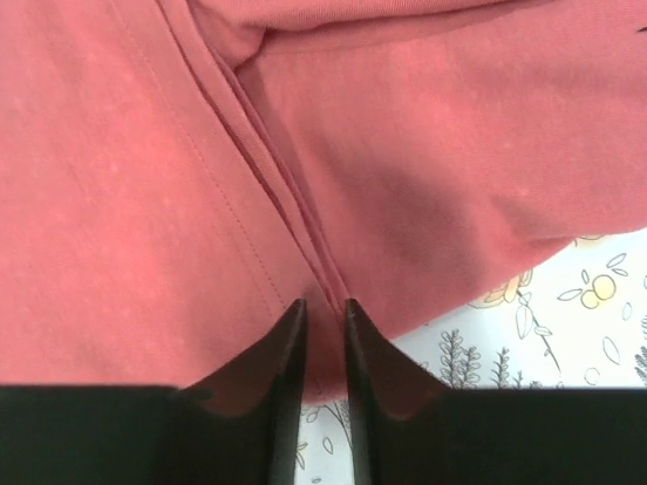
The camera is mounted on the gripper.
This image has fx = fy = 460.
Operator: How far is the point at (x=0, y=323) from where the picture was taken? Reply in plain English.
Robot: Relative to the camera, the point at (x=0, y=323) sits at a depth of 15.9 centimetres.
Operator: Give me the range from the camera to the point at (x=360, y=349). Reply in plain English.
Robot: In camera coordinates, the point at (x=360, y=349) has a depth of 9.9 centimetres.
Operator: depth from camera for the point at (x=450, y=5)
Reply in plain English.
Robot: The range from the camera to the point at (x=450, y=5) is 13.7 centimetres.
Operator: Length of the straight line joining the point at (x=334, y=61) and the point at (x=130, y=110)? Reply in plain English.
Robot: In the real scene, the point at (x=334, y=61) and the point at (x=130, y=110) are separated by 6.8 centimetres, point to point.
Operator: What's the as-the-crow-flies distance from the point at (x=450, y=5) to the point at (x=360, y=349)? Reply in plain English.
Robot: The point at (x=450, y=5) and the point at (x=360, y=349) sit about 10.6 centimetres from each other.
Operator: Need depth of the point at (x=334, y=61) from the camera. Reply in plain English.
Robot: Looking through the camera, the point at (x=334, y=61) is about 15.1 centimetres away.
Operator: what depth is the point at (x=389, y=144) at
Reply in plain English.
Robot: From the viewpoint of this photo, the point at (x=389, y=144) is 14.9 centimetres away.
Operator: What's the distance between the point at (x=617, y=347) and the point at (x=0, y=323)? Reply in plain English.
Robot: The direct distance between the point at (x=617, y=347) and the point at (x=0, y=323) works out to 21.7 centimetres.
